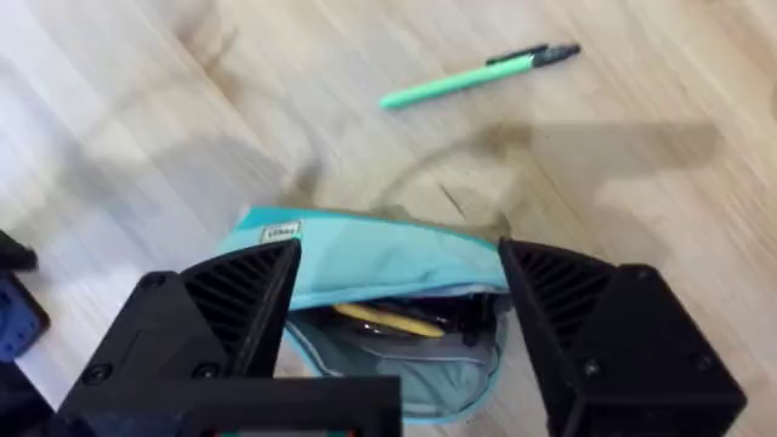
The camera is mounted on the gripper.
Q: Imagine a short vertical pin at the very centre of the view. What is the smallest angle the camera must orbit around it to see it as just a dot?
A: 15 deg
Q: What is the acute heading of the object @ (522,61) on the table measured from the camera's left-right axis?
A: 15 deg
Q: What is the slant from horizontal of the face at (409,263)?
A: 54 deg
